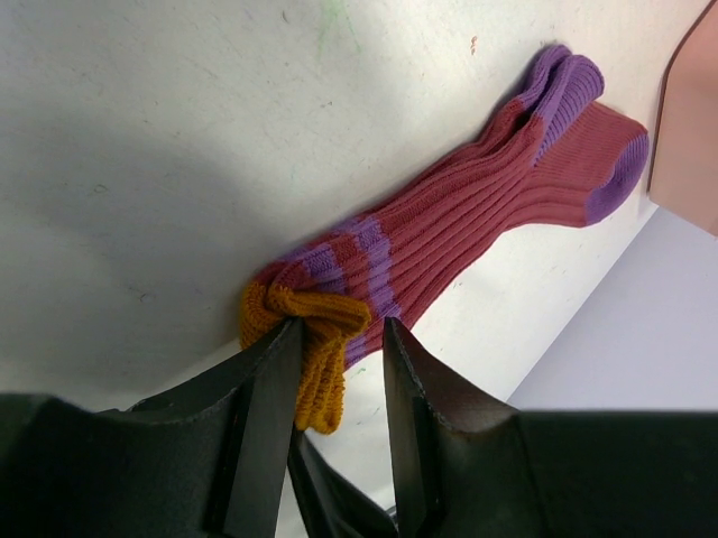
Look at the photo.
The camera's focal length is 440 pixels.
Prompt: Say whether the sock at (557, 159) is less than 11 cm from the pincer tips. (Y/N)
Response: N

